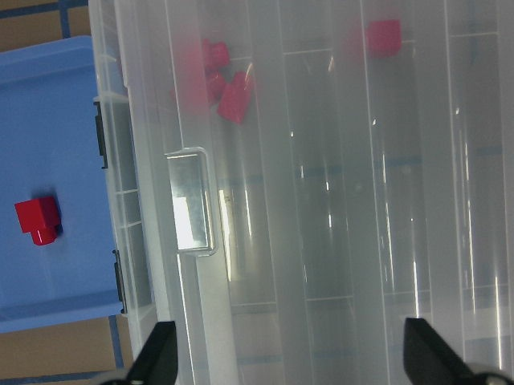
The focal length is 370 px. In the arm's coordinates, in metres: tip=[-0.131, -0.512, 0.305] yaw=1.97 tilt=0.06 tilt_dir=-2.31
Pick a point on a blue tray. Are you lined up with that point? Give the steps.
Blue tray: at (59, 282)
Where the gripper would land: (277, 226)
Offset right in the picture ~ -0.283 m
Offset up in the picture ~ -0.069 m
Picture right, in the arm's axes = (cos(yaw), sin(yaw)) = (cos(1.97), sin(1.97)) = (-0.389, 0.921)
Picture up, in the arm's axes = (-sin(yaw), cos(yaw)) = (-0.921, -0.389)
Move = offset right * picture right + offset up * picture up = -0.283 * (-0.389, 0.921) + (-0.069) * (-0.921, -0.389) = (0.174, -0.234) m
Target = tip + move = (-0.131, -0.512) + (0.174, -0.234) = (0.043, -0.746) m
Distance to move = sqrt(0.174**2 + (-0.234)**2) = 0.292 m
Lined up (within 0.02 m)? 0.292 >= 0.02, so no
